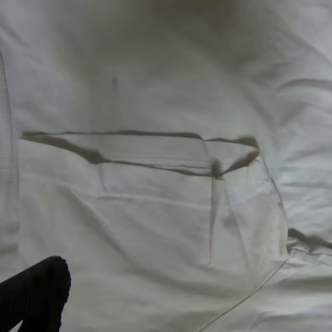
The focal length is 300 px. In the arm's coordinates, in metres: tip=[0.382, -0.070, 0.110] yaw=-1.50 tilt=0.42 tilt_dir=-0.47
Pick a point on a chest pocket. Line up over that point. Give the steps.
Chest pocket: pixel (234, 203)
Where the gripper would land: (169, 197)
Offset right in the picture ~ 0.048 m
Offset up in the picture ~ -0.006 m
Picture right, in the arm's axes = (cos(yaw), sin(yaw)) = (cos(-1.50), sin(-1.50)) = (0.071, -0.997)
Picture up, in the arm's axes = (-sin(yaw), cos(yaw)) = (0.997, 0.071)
Move = offset right * picture right + offset up * picture up = 0.048 * (0.071, -0.997) + (-0.006) * (0.997, 0.071) = (-0.003, -0.048) m
Goal = tip + move = (0.382, -0.070) + (-0.003, -0.048) = (0.379, -0.118) m
Distance to move = sqrt((-0.003)**2 + (-0.048)**2) = 0.048 m
Lined up before moving (within 0.02 m)? 0.048 >= 0.02, so no
